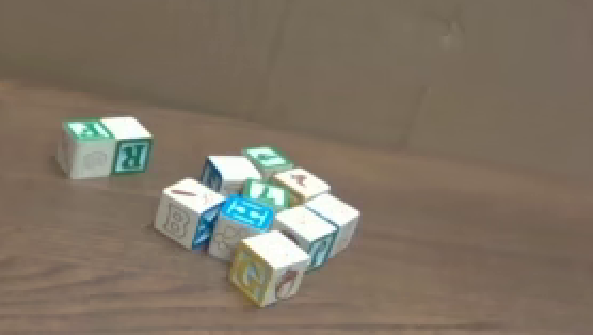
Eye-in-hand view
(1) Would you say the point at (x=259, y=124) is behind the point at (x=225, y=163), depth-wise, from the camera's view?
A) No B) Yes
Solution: B
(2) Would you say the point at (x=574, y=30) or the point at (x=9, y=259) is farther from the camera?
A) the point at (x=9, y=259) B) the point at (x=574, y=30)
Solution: B
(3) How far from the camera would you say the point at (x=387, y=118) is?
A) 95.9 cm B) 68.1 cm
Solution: B
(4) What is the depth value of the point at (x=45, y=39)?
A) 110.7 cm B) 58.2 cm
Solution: B
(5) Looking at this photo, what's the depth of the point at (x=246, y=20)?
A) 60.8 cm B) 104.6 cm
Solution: A
